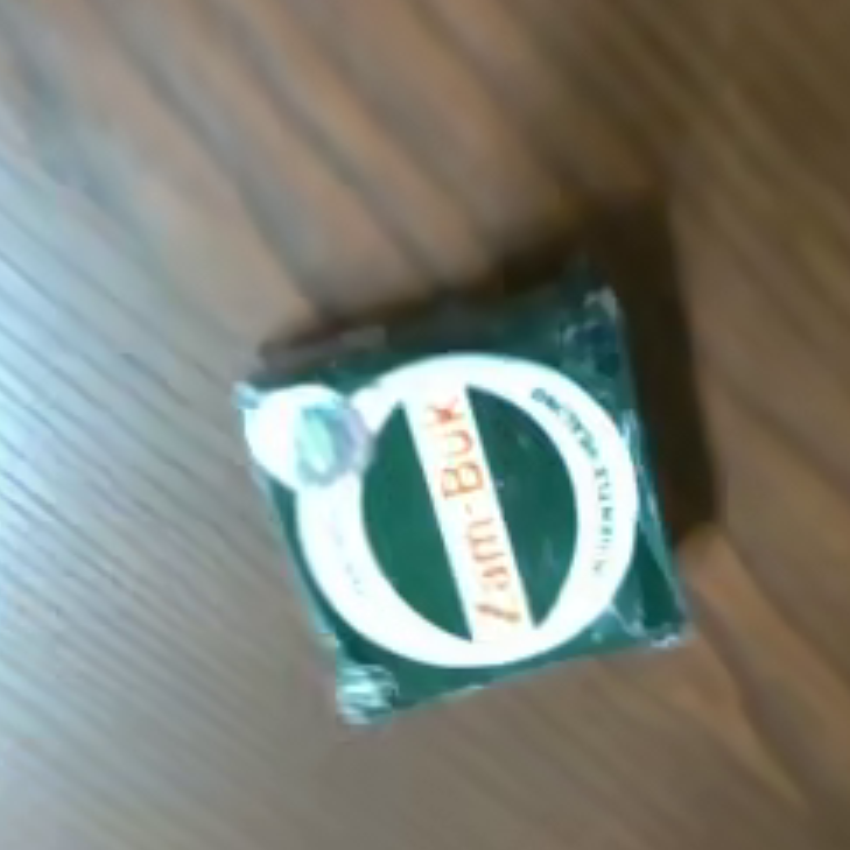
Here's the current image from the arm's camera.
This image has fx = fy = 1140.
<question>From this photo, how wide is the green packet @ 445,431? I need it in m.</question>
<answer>0.060 m</answer>
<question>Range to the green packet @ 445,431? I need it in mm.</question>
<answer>The depth is 181 mm.</answer>
